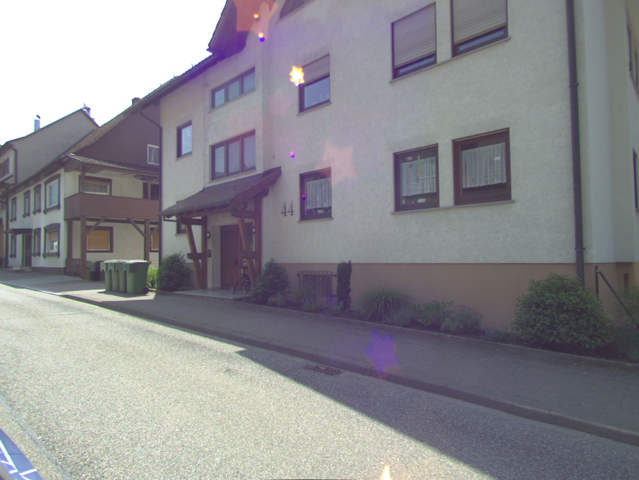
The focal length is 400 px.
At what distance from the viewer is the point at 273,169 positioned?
445 inches

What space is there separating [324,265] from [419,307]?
271 centimetres

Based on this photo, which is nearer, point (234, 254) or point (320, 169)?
point (320, 169)

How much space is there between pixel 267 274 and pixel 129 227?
16.9 meters

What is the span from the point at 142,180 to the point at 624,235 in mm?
22251

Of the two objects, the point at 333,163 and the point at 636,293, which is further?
the point at 333,163

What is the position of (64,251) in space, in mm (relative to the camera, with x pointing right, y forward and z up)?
(-13527, 20891, -581)

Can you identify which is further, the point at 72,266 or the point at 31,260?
the point at 31,260

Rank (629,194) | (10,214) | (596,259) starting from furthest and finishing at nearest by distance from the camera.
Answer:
1. (10,214)
2. (629,194)
3. (596,259)

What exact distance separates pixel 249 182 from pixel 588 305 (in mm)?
8698

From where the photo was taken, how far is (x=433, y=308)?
7.85 metres

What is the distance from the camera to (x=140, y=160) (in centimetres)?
2397

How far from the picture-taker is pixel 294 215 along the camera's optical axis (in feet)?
35.0

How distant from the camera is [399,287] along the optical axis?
846cm

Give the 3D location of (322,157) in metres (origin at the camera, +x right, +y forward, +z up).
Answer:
(0.08, 10.04, 2.02)

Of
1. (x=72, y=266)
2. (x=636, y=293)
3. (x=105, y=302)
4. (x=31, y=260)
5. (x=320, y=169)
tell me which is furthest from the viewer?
(x=31, y=260)

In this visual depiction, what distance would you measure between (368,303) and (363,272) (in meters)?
0.76

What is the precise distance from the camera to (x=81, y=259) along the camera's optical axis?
21.4 metres

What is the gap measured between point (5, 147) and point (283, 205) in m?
31.9

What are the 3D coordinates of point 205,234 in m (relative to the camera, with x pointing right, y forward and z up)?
(-3.77, 13.00, 0.18)

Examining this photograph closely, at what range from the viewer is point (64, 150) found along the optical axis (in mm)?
33791

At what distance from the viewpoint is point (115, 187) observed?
901 inches

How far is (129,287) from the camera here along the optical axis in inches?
503
